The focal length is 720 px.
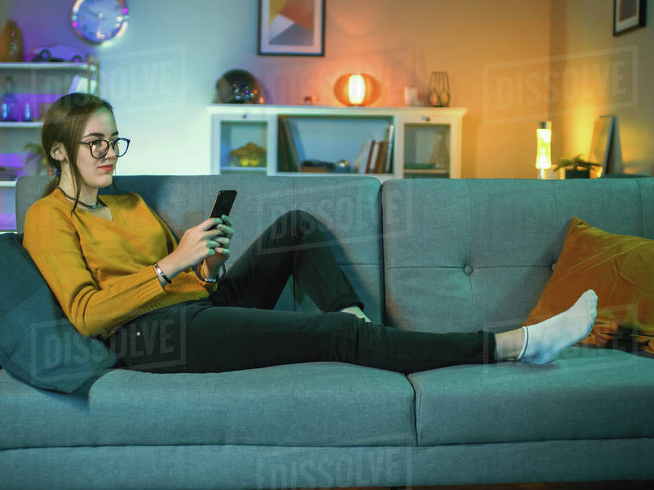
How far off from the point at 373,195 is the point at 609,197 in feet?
2.21

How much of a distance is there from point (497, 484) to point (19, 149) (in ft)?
13.6

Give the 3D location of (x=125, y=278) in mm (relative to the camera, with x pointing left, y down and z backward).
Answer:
(456, 76, -1638)

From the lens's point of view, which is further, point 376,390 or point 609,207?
point 609,207

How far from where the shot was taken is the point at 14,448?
5.04ft

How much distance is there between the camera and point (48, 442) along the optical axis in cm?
153

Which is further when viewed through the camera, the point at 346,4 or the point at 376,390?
the point at 346,4

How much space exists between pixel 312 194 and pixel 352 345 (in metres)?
0.58

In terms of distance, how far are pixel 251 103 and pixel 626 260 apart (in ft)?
10.8

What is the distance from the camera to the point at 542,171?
14.4 ft

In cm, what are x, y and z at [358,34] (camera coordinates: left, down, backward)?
(-22, -145, -498)

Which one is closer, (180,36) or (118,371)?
(118,371)

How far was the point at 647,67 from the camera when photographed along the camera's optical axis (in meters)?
3.48

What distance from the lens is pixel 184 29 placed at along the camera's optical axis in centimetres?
494

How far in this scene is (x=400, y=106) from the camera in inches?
196

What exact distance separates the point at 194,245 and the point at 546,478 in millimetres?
942

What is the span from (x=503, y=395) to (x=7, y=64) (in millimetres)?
4198

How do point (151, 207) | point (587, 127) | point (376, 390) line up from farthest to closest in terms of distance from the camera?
point (587, 127) → point (151, 207) → point (376, 390)

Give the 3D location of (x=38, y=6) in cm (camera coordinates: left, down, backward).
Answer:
(195, -161, -488)

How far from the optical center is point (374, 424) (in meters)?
1.54

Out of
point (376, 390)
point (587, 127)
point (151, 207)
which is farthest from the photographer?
point (587, 127)

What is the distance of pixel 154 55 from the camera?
16.2 feet

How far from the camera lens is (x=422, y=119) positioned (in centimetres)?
472
